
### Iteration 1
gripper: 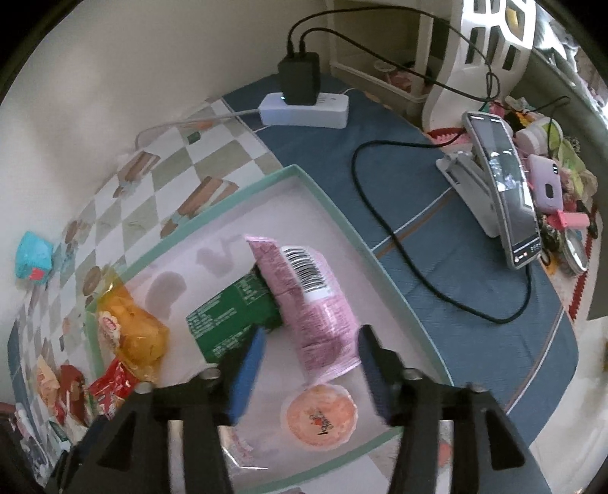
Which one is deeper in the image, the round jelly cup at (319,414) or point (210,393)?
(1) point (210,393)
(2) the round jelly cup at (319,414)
2

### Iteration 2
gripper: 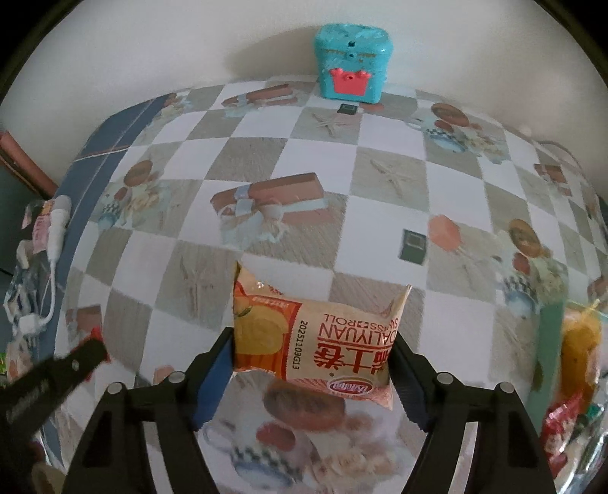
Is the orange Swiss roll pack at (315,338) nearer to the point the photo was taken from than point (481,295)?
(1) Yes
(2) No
1
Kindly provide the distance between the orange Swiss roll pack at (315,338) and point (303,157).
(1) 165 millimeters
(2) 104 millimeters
1
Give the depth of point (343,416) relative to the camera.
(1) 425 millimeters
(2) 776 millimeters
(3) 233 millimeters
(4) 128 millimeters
4
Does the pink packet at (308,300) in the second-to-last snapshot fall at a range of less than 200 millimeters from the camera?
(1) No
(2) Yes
2
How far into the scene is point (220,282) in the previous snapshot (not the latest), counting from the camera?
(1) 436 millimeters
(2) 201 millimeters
2
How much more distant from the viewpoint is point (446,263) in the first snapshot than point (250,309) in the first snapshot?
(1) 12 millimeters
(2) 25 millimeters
2
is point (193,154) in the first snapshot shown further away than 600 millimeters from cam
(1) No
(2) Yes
1
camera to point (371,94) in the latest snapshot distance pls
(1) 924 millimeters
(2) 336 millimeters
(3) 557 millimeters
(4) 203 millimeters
4
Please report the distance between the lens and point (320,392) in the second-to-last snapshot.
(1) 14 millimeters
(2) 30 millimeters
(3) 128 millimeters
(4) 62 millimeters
3
